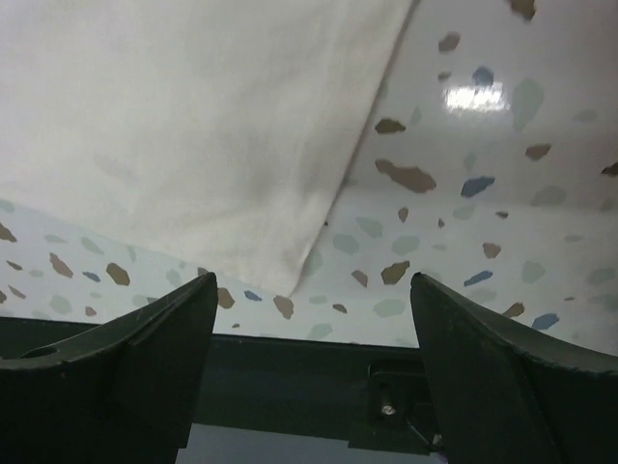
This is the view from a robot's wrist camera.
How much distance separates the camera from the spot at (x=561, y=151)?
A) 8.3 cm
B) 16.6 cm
B)
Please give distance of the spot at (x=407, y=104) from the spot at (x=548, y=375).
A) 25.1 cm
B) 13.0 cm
B)
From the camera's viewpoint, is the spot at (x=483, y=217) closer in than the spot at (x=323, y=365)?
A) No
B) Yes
B)
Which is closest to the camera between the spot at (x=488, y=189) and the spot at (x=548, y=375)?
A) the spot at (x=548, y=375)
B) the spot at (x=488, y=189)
A)
